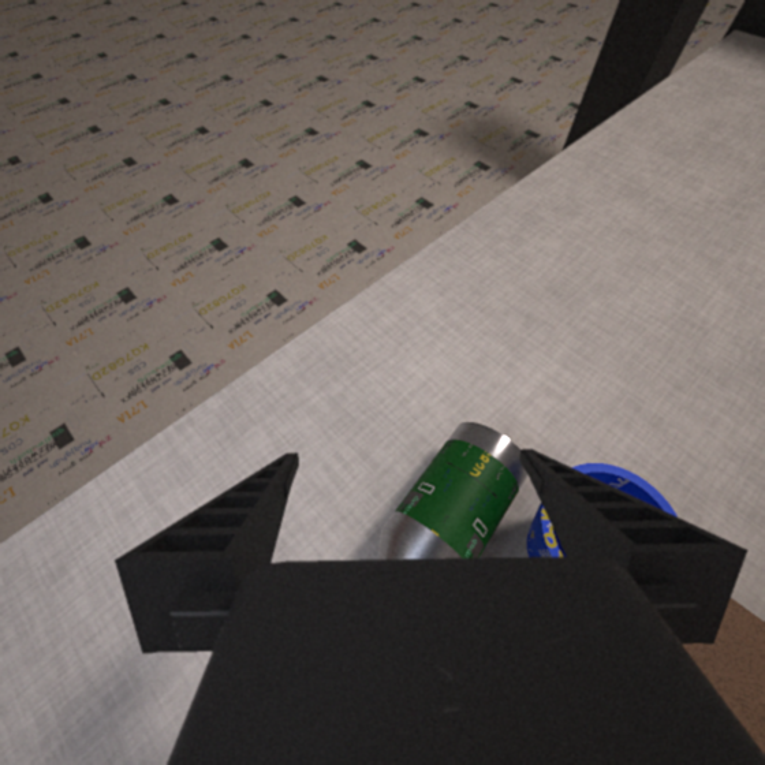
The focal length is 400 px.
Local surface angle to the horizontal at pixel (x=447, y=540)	15°
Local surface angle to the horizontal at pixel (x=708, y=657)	36°
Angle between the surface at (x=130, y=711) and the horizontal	0°
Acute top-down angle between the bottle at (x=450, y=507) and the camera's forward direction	38°
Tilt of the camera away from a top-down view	30°
